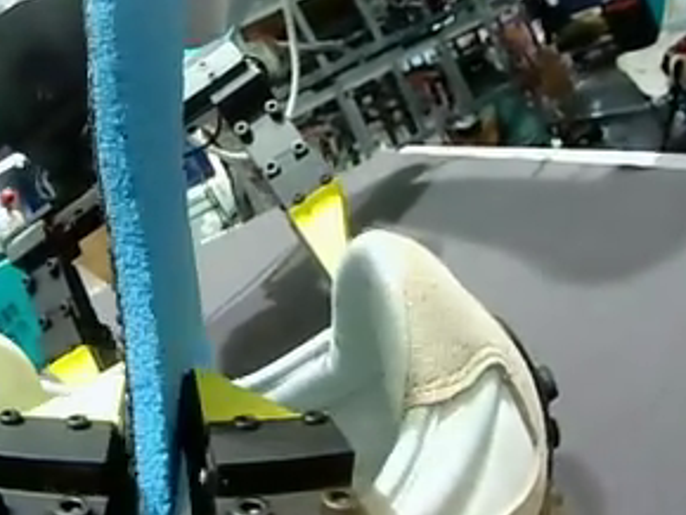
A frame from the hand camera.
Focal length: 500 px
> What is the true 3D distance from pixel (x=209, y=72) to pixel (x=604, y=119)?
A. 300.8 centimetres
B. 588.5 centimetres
A.
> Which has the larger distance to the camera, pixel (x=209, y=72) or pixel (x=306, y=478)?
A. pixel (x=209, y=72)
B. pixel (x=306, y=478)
A.
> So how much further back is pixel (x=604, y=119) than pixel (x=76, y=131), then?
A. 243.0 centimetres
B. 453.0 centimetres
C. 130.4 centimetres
A.
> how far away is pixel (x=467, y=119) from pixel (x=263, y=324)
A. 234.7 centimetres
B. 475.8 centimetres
A.
